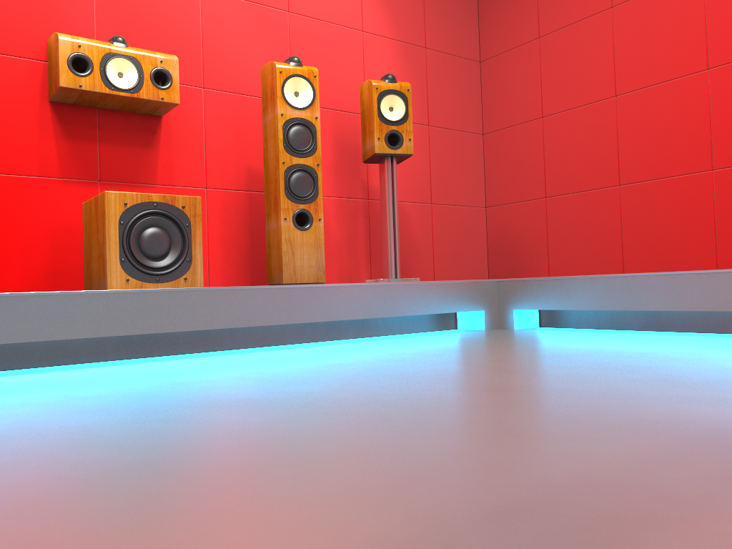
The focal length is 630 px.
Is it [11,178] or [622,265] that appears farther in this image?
[622,265]

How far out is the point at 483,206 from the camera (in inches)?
170

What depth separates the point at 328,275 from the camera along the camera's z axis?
11.6ft

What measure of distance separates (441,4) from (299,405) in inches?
141

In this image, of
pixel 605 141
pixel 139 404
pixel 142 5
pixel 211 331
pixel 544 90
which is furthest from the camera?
pixel 544 90

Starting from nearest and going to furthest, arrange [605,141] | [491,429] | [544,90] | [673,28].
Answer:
[491,429]
[673,28]
[605,141]
[544,90]

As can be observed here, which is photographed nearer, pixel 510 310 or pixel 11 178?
pixel 11 178

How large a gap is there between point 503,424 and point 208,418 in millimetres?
530

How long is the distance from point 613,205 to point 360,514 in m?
3.29

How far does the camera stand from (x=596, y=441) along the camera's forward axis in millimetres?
899

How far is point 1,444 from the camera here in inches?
39.6

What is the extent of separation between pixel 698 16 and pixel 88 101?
9.65ft

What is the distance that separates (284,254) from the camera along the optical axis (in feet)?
9.19

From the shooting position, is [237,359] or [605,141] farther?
[605,141]

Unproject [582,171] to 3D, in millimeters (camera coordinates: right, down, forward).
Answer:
(1266, -605, 3711)

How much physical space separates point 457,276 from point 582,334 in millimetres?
1470

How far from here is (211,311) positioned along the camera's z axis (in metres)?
2.30

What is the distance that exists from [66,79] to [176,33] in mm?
710

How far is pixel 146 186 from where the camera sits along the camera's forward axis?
296cm

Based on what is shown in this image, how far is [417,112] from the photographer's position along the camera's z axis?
3.99 metres

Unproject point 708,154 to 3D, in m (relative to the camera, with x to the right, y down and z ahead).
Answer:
(1.69, -0.60, 3.13)

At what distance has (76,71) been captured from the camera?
8.48 feet

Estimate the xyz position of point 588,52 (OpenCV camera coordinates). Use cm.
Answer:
(129, -128, 366)
